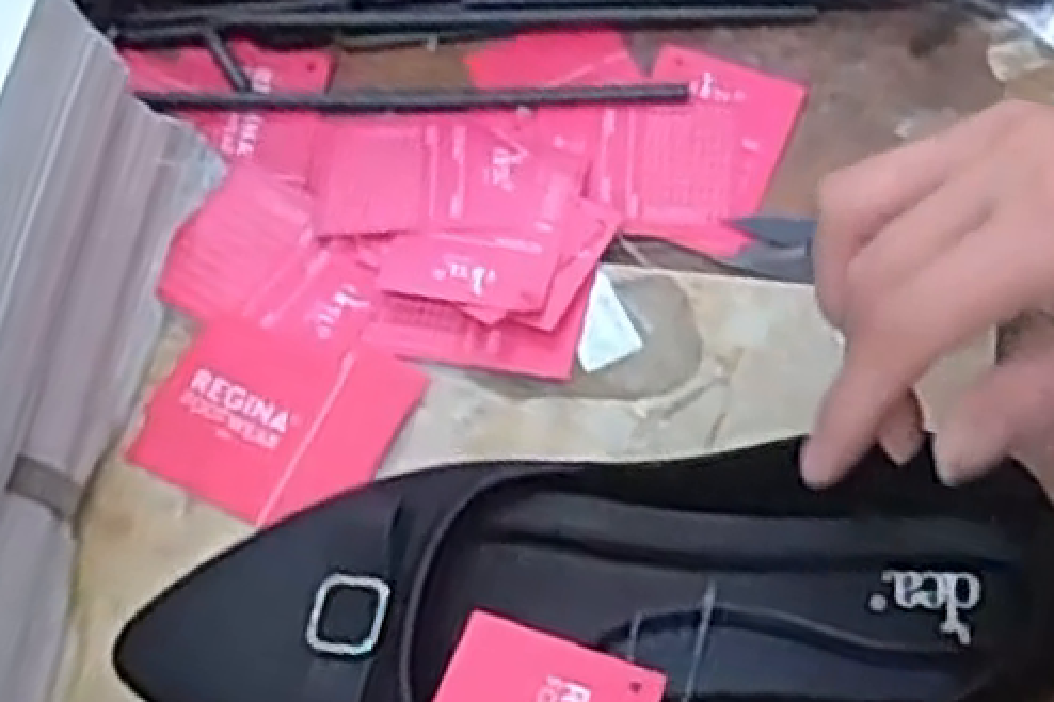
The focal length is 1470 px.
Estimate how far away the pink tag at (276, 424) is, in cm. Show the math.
Edges: (175, 365), (377, 470)
Physical size: about 7.1 cm
Size in pixels = sqrt((377 - 175)^2 + (470 - 365)^2) = 228 px
Depth = focal length * physical size / size in pixels = 1470 * 7.1 / 228 = 45.8 cm
